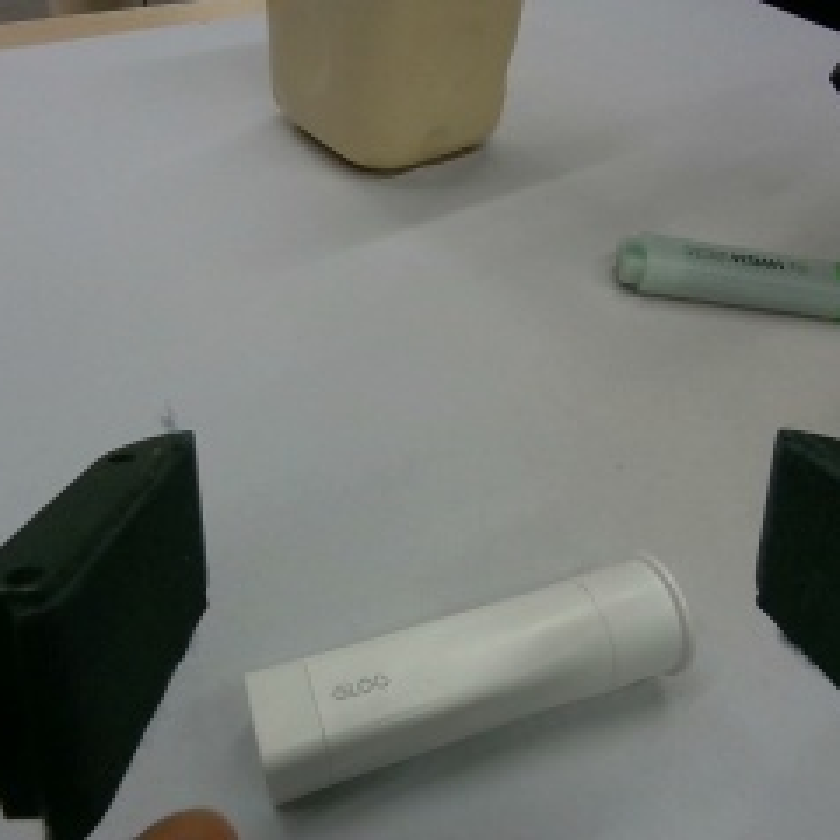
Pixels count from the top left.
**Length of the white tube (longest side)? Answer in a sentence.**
The estimate for the length of the white tube is 3.4 inches.

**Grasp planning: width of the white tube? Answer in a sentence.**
Measured across, the white tube comes to 0.9 inches.

